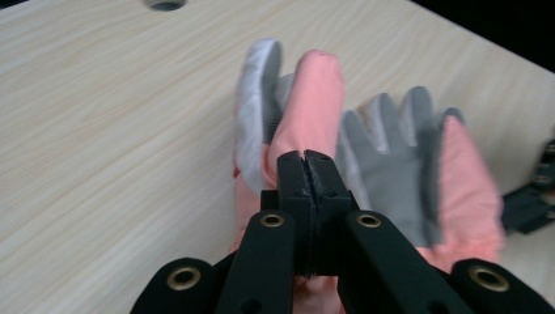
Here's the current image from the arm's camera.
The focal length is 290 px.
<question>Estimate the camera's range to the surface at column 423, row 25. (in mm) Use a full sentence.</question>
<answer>Measured from the camera, the surface at column 423, row 25 is 363 mm away.</answer>
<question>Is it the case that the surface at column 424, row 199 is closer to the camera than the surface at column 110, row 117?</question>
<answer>Yes</answer>
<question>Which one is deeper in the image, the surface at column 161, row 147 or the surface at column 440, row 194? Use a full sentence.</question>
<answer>Looking at the surface at column 440, row 194 and the surface at column 161, row 147, the one further back is the surface at column 161, row 147.</answer>
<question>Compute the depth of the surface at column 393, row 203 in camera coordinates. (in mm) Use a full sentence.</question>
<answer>Seen from the camera, the surface at column 393, row 203 lies at a depth of 190 mm.</answer>
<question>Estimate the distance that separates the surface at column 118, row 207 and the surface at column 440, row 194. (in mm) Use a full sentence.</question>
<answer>The distance from the surface at column 118, row 207 to the surface at column 440, row 194 is 218 mm.</answer>
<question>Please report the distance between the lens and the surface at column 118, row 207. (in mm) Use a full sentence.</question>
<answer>Seen from the camera, the surface at column 118, row 207 lies at a depth of 197 mm.</answer>
